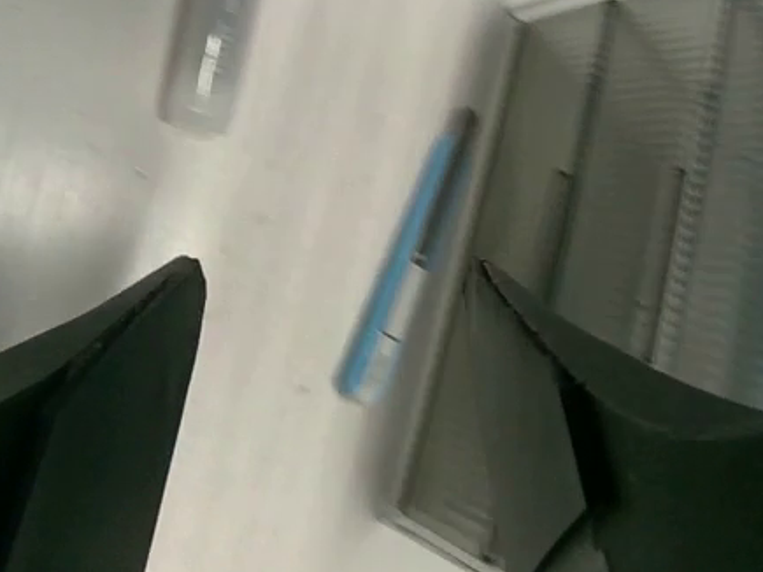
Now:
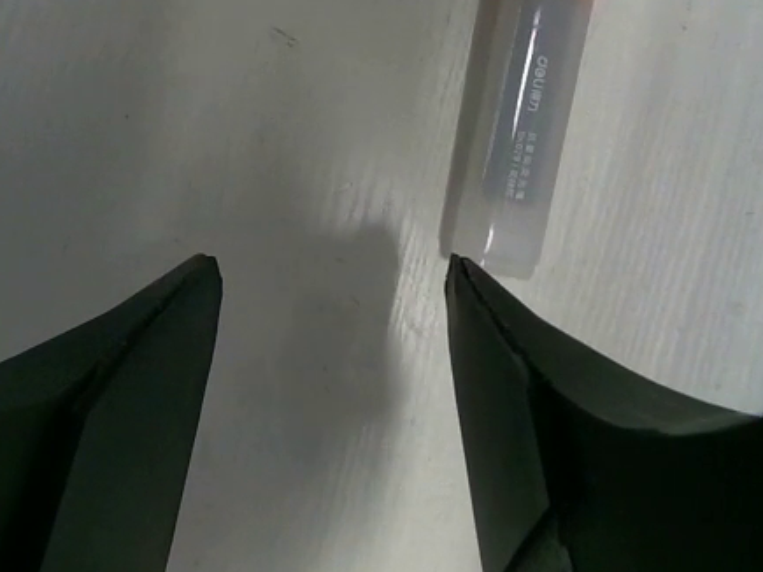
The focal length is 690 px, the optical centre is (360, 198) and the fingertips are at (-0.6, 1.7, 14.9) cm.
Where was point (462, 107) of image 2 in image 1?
out of view
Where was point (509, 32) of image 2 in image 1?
out of view
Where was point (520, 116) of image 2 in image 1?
[221, 16]
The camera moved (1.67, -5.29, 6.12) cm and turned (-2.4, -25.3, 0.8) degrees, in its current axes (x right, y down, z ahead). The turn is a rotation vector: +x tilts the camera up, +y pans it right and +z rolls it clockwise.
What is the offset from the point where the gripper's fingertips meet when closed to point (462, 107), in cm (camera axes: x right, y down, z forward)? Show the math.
In image 1: out of view, so can't triangulate
Estimated depth ≈ 18.1 cm
Right of the camera = (x - centre x) × depth / focal length = (462 - 360) × 18.1 / 690 = 2.7 cm
Down from the camera = (y - centre y) × depth / focal length = (107 - 198) × 18.1 / 690 = -2.4 cm
From the fingertips = (right, down, depth) - fingertips = (2.7, -2.4, 18.1) - (-0.6, 1.7, 14.9) = (3.3, -4.1, 3.2) cm
Between the fingers? no
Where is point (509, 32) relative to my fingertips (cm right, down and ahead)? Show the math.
In image 1: out of view, so can't triangulate
Estimated depth ≈ 17.1 cm
Right of the camera = (x - centre x) × depth / focal length = (509 - 360) × 17.1 / 690 = 3.7 cm
Down from the camera = (y - centre y) × depth / focal length = (32 - 198) × 17.1 / 690 = -4.1 cm
From the fingertips = (right, down, depth) - fingertips = (3.7, -4.1, 17.1) - (-0.6, 1.7, 14.9) = (4.3, -5.8, 2.2) cm
Between the fingers? no
